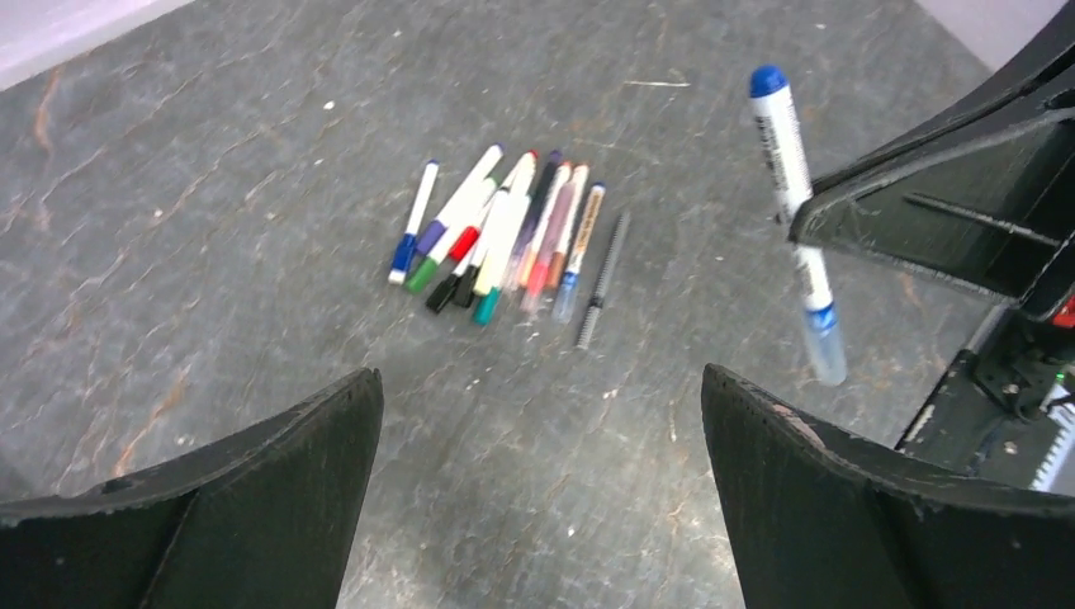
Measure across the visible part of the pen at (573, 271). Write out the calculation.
Real span ≈ 13.0 cm
Endpoints: (559, 322), (598, 182)
Span in pixels = √((598 − 559)² + (322 − 182)²) = 145 px
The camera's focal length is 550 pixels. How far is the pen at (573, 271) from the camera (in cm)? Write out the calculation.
Depth = focal length × real span / span in pixels = 550 × 13.0 / 145 = 49.3 cm
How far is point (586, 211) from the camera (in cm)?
47.3
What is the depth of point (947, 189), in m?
0.176
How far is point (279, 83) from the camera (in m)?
0.462
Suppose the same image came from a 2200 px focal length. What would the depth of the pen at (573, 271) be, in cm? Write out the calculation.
Depth = focal length × real span / span in pixels = 2200 × 13.0 / 145 = 197.2 cm
